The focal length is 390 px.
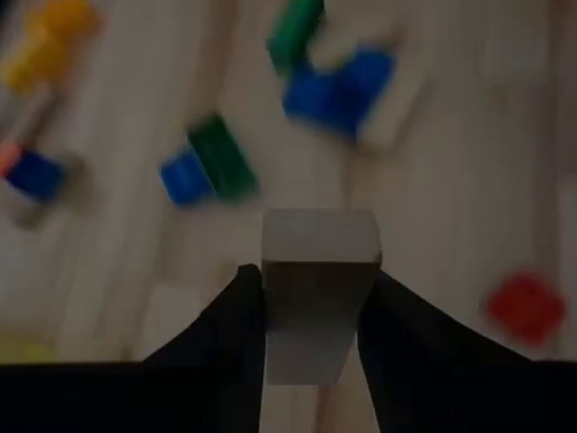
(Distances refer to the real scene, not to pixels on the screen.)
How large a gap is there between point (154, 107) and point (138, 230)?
0.367 feet

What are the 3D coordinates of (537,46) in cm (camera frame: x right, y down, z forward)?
(18.4, -12.5, 29.0)

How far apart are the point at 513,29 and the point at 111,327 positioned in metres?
0.380

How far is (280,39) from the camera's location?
29.6 centimetres

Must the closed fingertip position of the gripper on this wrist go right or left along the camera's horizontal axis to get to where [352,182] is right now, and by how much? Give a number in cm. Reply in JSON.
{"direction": "right", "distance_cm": 4.0}

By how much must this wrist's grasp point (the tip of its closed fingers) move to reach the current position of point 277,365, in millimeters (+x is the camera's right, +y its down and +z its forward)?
(-11, 23, 3)

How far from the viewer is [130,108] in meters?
0.346

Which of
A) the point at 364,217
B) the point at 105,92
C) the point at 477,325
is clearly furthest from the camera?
the point at 105,92

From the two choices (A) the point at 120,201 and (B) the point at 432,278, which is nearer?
(B) the point at 432,278

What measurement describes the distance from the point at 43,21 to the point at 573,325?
493 mm

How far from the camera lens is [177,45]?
0.357m

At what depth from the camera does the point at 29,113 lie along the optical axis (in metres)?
0.349

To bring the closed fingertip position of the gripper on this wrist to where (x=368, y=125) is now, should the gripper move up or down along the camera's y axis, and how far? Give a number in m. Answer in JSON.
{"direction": "up", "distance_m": 0.085}

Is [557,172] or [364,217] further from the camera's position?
[557,172]

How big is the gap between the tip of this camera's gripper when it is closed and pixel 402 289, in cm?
2.7

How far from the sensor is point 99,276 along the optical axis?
0.304m

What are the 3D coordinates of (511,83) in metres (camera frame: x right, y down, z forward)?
(0.162, -0.097, 0.286)

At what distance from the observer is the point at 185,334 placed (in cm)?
6.7

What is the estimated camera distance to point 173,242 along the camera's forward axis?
0.301 meters

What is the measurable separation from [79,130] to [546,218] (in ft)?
1.245

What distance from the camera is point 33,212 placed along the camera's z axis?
12.77 inches

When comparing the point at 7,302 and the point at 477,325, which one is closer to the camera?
the point at 477,325

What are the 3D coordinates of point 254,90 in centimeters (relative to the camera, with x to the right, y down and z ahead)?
(-2.9, -10.5, 32.6)

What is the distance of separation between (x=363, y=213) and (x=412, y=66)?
249 mm

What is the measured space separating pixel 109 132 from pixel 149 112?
0.041 m

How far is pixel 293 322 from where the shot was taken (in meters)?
0.096

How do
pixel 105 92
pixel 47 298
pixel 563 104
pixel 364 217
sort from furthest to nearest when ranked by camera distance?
pixel 105 92
pixel 47 298
pixel 563 104
pixel 364 217
